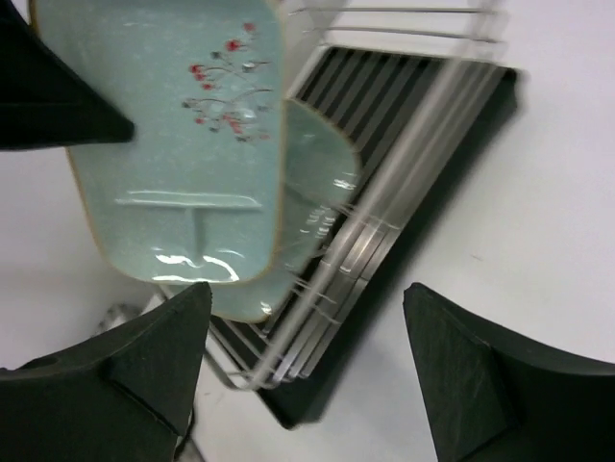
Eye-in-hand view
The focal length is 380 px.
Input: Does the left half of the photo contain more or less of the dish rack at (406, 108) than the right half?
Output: less
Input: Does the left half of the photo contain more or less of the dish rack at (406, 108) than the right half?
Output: less
